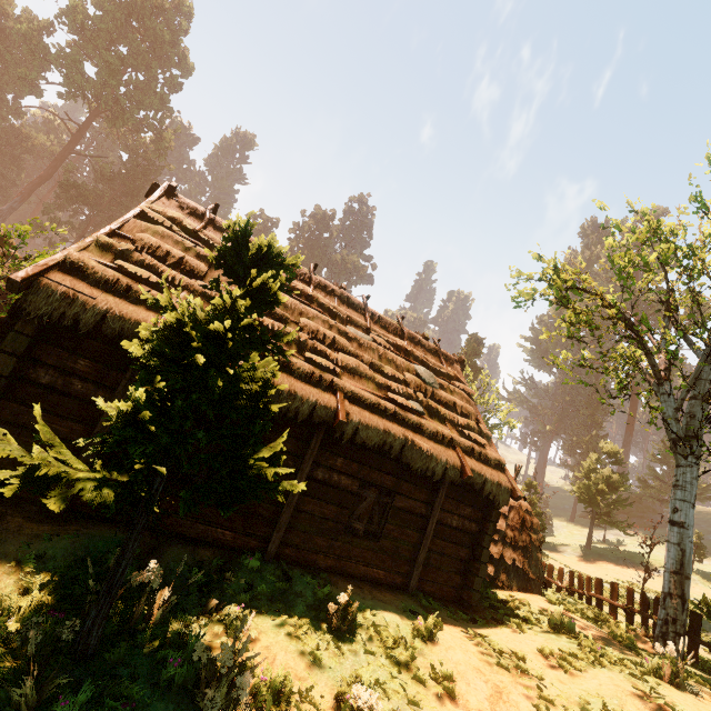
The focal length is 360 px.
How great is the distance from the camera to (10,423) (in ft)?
19.9

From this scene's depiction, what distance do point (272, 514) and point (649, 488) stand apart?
63085 mm

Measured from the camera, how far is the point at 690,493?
11.1 metres

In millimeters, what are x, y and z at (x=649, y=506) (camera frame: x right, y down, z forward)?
(46442, 23792, 56188)

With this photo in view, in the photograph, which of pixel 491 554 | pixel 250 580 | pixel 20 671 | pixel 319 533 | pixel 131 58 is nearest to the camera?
pixel 20 671

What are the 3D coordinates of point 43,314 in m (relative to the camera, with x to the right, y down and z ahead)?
(-5.28, -0.69, 6.02)

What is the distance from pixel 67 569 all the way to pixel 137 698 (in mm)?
2143

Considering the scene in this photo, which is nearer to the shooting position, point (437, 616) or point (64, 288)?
point (64, 288)

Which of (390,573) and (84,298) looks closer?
(84,298)

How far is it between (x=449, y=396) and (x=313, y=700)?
8643 mm

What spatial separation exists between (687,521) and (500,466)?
596cm

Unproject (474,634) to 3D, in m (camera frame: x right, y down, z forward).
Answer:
(2.67, 6.24, 7.93)

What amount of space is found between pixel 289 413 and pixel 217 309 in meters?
3.74

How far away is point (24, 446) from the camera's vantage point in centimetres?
612

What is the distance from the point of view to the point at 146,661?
15.8 feet

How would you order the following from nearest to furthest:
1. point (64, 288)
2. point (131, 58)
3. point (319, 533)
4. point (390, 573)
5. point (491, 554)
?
point (64, 288), point (319, 533), point (390, 573), point (491, 554), point (131, 58)

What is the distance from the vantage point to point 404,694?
18.6 feet

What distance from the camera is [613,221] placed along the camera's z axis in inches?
558

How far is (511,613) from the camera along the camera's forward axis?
9461 mm

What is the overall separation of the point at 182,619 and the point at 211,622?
18.6 inches

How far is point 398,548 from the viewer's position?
360 inches

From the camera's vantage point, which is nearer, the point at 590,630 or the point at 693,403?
the point at 590,630

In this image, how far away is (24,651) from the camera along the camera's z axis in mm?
4270
